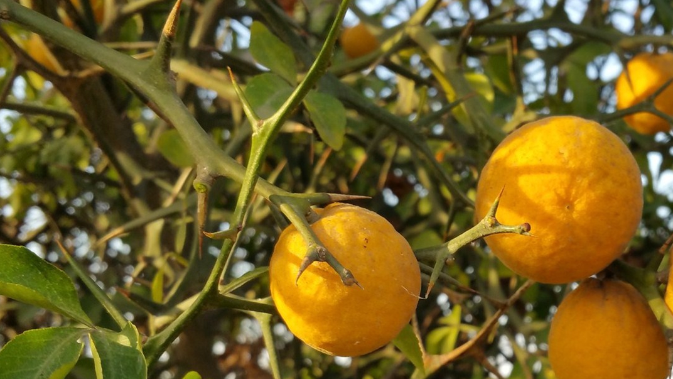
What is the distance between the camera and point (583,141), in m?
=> 0.297 meters.
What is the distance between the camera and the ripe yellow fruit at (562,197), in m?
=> 0.291 meters.
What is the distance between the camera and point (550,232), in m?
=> 0.291 meters.
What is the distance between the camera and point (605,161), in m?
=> 0.296 meters.
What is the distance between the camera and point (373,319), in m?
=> 0.266 meters.
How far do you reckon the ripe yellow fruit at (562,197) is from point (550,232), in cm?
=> 1.0 centimeters.
